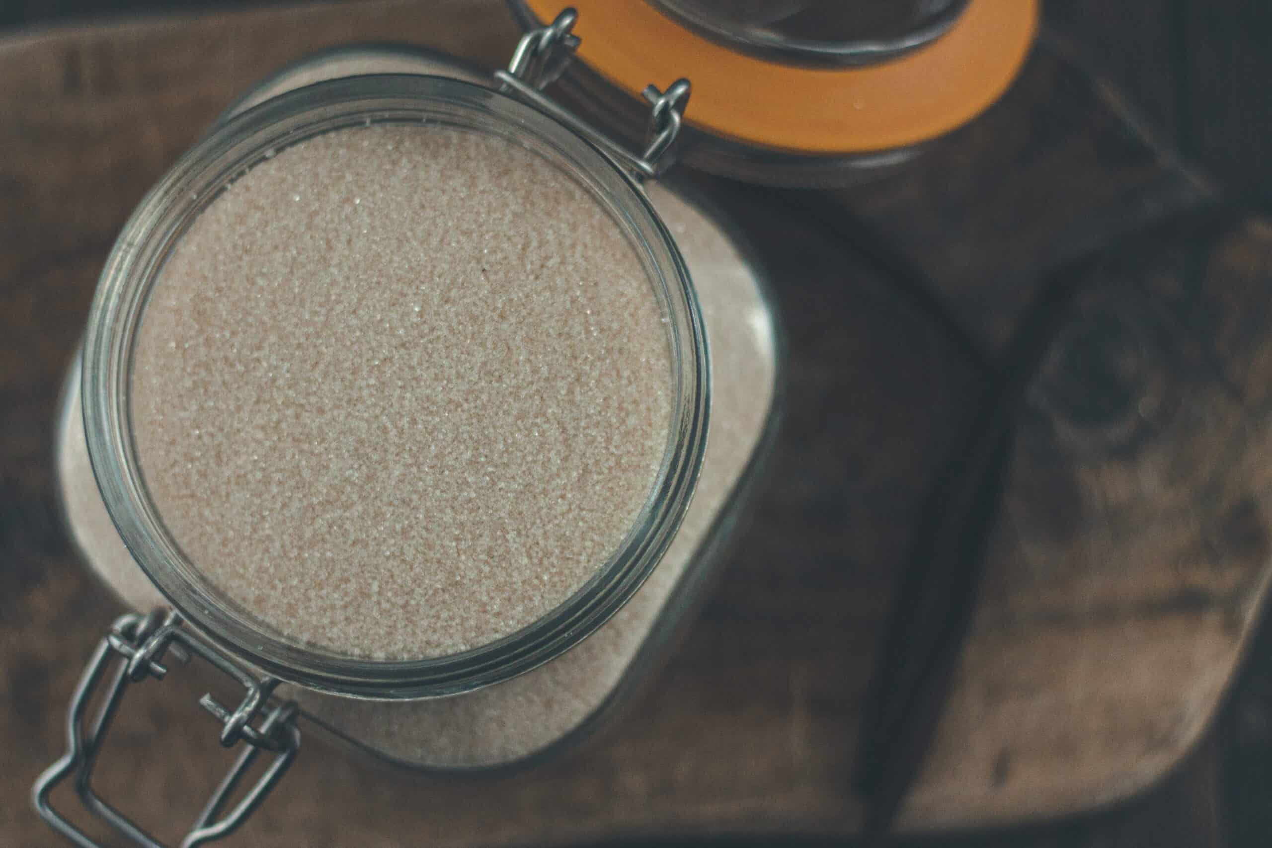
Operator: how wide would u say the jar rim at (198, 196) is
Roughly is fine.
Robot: approximately 4 inches
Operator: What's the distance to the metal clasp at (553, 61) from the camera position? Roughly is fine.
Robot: approximately 8 inches
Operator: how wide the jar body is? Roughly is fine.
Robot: approximately 4 inches
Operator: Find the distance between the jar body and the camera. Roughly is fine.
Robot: approximately 9 inches
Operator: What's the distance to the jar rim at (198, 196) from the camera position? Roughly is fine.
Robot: approximately 8 inches
